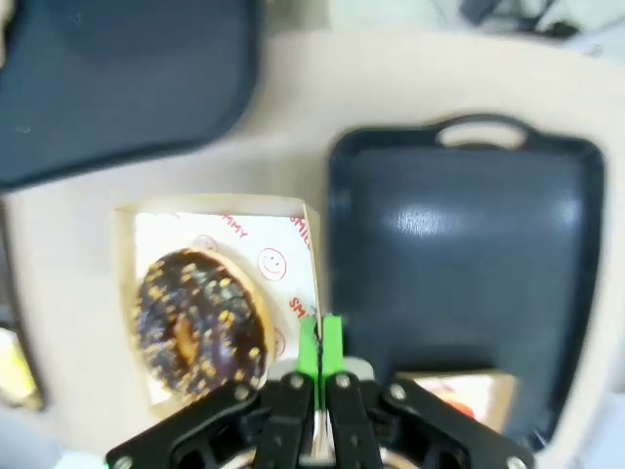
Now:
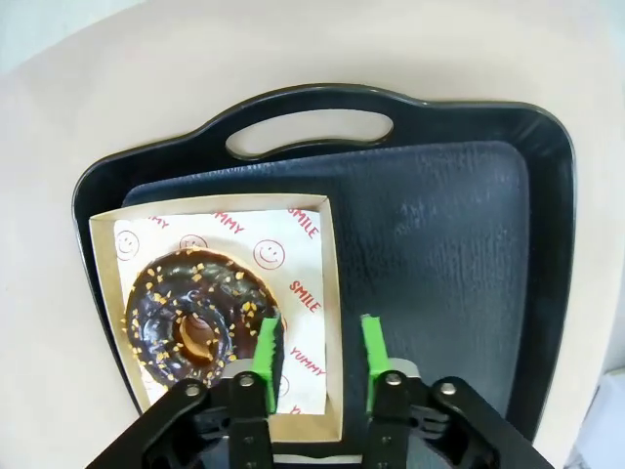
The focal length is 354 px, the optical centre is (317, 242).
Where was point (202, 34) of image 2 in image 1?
[417, 65]
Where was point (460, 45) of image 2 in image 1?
[552, 99]
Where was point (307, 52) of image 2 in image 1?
[477, 90]
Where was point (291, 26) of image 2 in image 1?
[469, 73]
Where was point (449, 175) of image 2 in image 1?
[544, 170]
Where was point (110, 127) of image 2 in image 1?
[346, 108]
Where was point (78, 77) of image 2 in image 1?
[318, 67]
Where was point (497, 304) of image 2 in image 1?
[564, 250]
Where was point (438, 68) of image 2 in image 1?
[541, 111]
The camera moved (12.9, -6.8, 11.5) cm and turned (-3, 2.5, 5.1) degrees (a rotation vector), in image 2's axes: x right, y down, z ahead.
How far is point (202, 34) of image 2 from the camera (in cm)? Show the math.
In image 1: (417, 65)
Lens distortion: too large to triangulate
Depth ≈ 16.9 cm
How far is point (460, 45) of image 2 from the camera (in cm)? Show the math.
In image 1: (552, 99)
Lens distortion: too large to triangulate
Depth ≈ 16.5 cm
